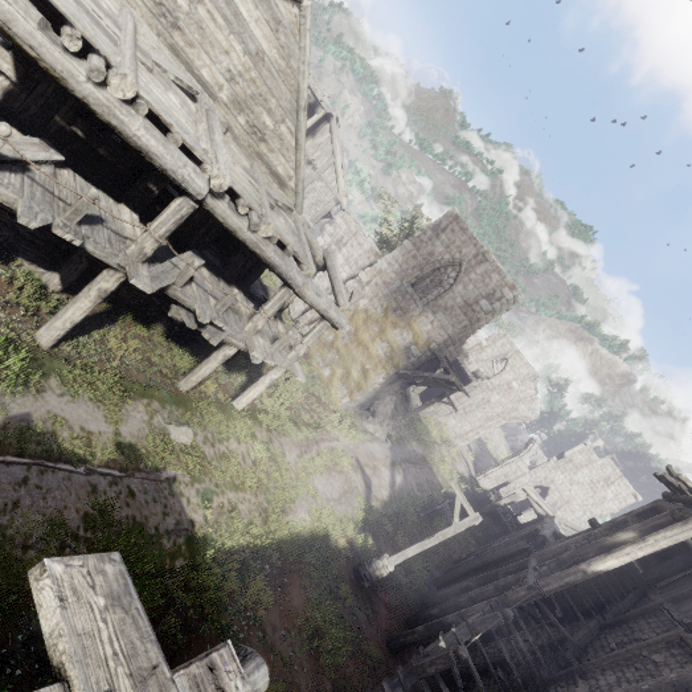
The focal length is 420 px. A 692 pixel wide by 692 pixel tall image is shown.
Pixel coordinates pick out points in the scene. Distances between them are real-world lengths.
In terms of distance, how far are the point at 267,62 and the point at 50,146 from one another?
16.5 feet

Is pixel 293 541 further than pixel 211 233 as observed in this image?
Yes

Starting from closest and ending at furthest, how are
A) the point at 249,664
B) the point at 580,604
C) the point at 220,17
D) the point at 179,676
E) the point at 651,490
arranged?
the point at 179,676 < the point at 249,664 < the point at 220,17 < the point at 580,604 < the point at 651,490

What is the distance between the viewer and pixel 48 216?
7.10 metres

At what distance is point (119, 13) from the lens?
744 centimetres

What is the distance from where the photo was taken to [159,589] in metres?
7.64

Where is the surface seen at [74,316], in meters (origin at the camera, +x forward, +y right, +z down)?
(8.89, -5.93, -0.63)

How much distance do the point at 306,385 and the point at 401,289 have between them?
757 centimetres

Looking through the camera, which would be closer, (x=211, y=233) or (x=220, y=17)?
(x=220, y=17)

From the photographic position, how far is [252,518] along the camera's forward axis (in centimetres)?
1167

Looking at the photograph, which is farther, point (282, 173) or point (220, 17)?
point (282, 173)

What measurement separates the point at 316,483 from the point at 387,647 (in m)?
5.73

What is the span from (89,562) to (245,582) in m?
9.04

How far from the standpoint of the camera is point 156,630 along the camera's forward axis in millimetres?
7439

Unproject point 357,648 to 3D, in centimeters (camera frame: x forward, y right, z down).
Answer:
(1261, 33, 908)

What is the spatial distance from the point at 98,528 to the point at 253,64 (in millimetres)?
10249

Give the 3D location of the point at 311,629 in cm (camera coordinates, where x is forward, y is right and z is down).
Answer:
(1063, -89, 720)

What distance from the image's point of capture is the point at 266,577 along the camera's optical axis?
10973 millimetres

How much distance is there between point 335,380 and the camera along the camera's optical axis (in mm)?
24032

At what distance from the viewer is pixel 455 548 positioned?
26.5m

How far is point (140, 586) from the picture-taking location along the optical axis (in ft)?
24.1

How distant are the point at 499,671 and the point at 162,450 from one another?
1095 centimetres

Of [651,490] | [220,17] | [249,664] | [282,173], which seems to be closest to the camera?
[249,664]
